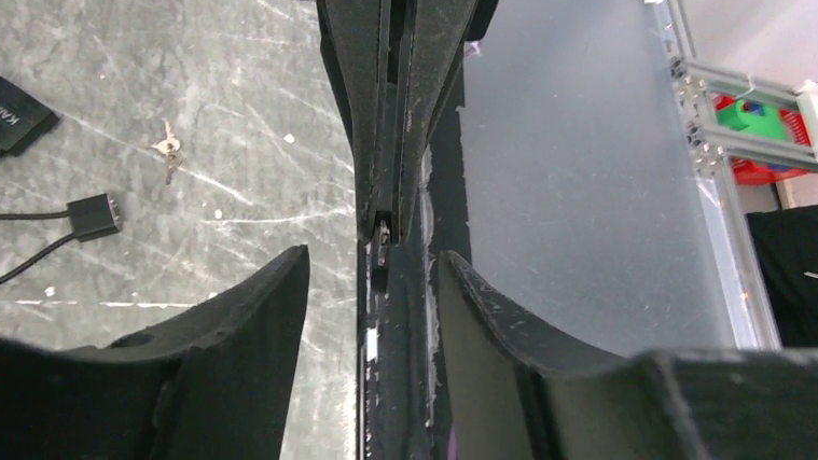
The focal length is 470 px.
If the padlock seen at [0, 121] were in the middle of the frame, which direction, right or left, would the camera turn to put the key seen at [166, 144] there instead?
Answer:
right
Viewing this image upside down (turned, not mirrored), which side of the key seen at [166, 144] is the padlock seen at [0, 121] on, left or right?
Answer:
right
